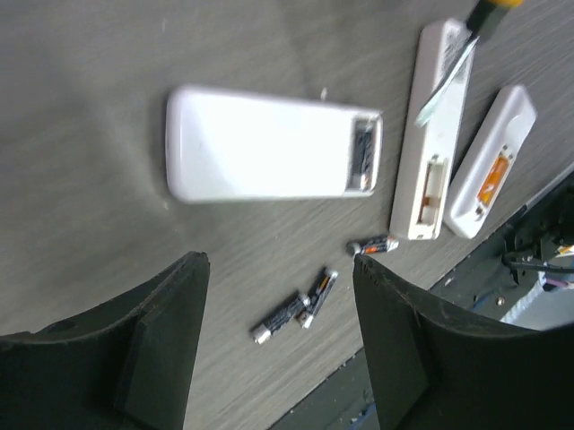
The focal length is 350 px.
Query: Were the dark battery near (326, 281) swapped with the QR code near (455, 39), would the dark battery near (326, 281) move toward the right side of the frame?
1. yes
2. no
Result: 1
Query: To stop the dark battery near (326, 281) from being pushed sideways into the QR code near (455, 39), which side of the dark battery near (326, 281) should a stopper go on, left or right, as the camera sees it?
1. left
2. right
Result: 2
